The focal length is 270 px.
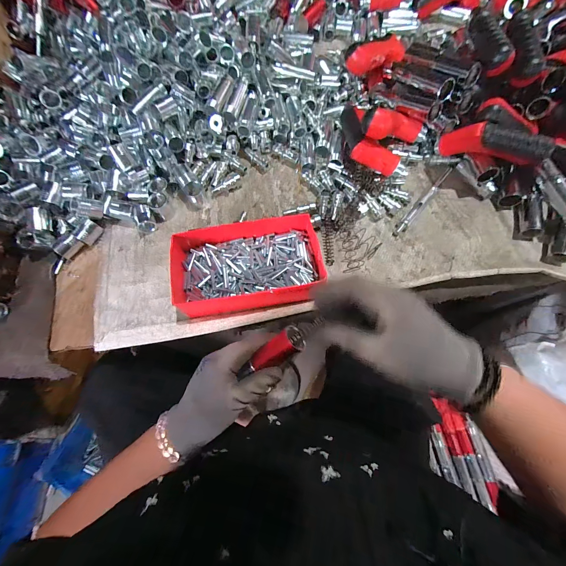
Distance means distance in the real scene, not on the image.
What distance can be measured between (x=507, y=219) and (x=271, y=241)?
0.37 meters

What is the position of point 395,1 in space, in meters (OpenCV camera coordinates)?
(0.233, -0.586, 0.559)

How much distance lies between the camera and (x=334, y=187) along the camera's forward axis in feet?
1.42

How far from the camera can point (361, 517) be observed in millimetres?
209

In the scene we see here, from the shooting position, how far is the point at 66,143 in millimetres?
432

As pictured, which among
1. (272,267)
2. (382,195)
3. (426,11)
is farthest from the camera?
(426,11)

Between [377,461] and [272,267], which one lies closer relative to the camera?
[377,461]

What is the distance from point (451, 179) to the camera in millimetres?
455

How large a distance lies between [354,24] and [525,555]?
0.81 metres

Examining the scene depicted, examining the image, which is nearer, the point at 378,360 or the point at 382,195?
the point at 378,360

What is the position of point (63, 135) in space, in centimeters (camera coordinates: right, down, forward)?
(-35.9, -24.1, 43.9)

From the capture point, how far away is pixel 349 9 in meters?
0.57

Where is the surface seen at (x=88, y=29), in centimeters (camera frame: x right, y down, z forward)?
(-38.0, -49.6, 52.5)

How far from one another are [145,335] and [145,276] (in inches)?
3.48

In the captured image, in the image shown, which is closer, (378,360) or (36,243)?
(378,360)

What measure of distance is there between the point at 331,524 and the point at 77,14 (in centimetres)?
88.6

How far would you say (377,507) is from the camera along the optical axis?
0.707 feet

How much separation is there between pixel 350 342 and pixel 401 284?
0.17 m

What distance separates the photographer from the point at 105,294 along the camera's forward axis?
38.8cm

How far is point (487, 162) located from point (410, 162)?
0.11 metres

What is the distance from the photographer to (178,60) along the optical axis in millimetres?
428

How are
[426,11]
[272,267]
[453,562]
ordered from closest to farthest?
[453,562] → [272,267] → [426,11]

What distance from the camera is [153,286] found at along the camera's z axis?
1.281 feet
